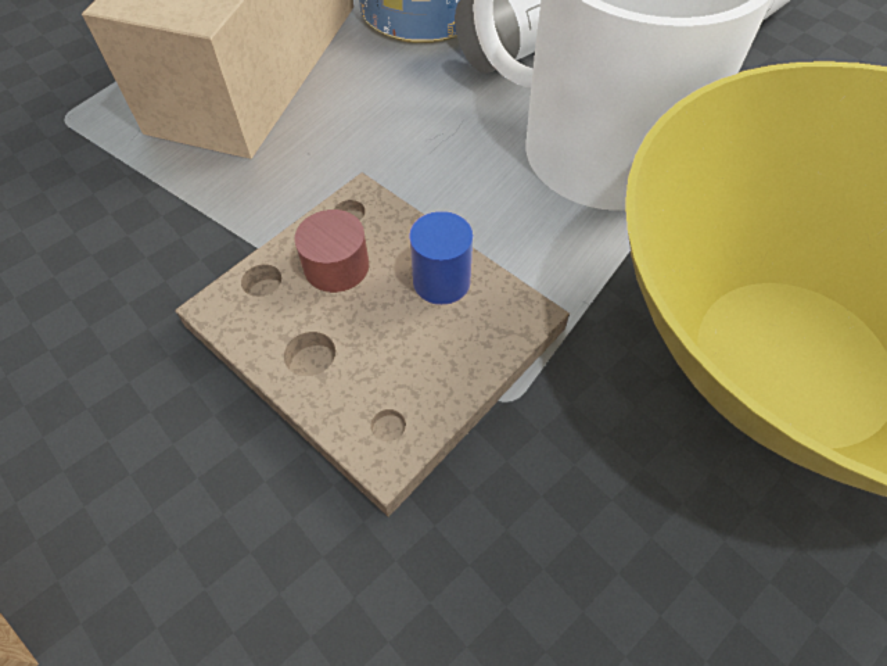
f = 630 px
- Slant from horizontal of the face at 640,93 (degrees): 89 degrees
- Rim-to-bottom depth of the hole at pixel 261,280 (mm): 12 millimetres
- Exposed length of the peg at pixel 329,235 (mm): 21 millimetres
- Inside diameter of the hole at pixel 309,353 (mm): 22 millimetres
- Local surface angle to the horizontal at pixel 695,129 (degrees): 67 degrees
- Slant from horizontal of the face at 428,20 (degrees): 90 degrees
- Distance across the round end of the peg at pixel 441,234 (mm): 26 millimetres
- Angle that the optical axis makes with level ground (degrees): 58 degrees
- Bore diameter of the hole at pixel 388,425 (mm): 14 millimetres
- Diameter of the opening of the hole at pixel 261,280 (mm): 18 millimetres
